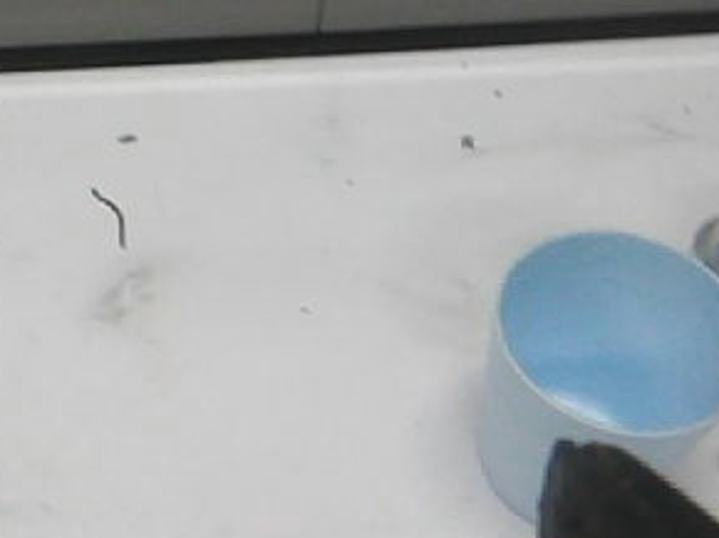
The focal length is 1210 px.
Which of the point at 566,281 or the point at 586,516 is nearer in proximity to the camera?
the point at 586,516

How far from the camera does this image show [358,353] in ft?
1.497

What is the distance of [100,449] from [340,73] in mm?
217

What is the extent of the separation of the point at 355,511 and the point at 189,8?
23.8 cm

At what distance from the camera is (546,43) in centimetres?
59.0

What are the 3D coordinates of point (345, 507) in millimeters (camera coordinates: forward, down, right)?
(416, 81, -5)

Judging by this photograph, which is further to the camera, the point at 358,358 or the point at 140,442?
the point at 358,358

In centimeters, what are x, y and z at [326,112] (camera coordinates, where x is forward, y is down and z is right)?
(53.4, -6.9, -1.5)

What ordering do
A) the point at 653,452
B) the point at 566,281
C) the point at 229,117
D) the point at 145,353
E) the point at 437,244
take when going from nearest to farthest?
the point at 653,452
the point at 566,281
the point at 145,353
the point at 437,244
the point at 229,117

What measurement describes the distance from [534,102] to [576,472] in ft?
1.484

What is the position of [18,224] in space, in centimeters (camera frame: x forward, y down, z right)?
(47.8, -1.8, -13.7)

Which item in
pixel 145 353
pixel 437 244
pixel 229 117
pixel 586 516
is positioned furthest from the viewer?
pixel 229 117

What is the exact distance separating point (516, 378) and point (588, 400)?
9.0 cm

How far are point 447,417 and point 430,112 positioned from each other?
15.6 cm

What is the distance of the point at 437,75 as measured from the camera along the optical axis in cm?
55.5

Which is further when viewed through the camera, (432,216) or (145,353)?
(432,216)

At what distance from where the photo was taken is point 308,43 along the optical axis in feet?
1.839

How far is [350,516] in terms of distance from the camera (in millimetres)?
414

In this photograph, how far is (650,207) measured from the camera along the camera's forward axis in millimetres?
515

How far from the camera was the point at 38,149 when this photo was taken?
50.4cm

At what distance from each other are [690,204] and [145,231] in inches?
8.88

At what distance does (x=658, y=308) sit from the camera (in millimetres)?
406

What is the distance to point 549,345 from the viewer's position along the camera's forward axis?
1.409ft
